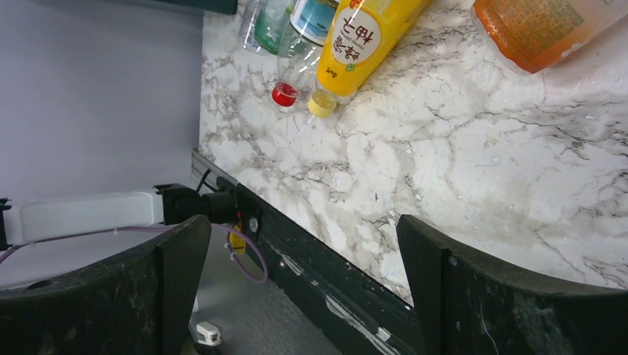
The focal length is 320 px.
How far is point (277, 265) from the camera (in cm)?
53.3
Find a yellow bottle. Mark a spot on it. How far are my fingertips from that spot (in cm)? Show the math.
Where the fingertips would meet: at (301, 219), depth ≈ 14.9 cm
Yellow bottle: at (372, 24), depth ≈ 27.2 cm
Ahead = object depth - fingertip depth = 27.2 - 14.9 = 12.3 cm
Right of the fingertips ≈ 5.4 cm
Down from the fingertips ≈ -15.1 cm
Distance = √(ahead² + right² + down²) = √(12.3² + 5.4² + (-15.1)²) = 20.2 cm
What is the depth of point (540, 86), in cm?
22.4
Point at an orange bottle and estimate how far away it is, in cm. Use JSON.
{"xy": [537, 29], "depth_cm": 17.6}
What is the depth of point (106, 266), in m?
0.09
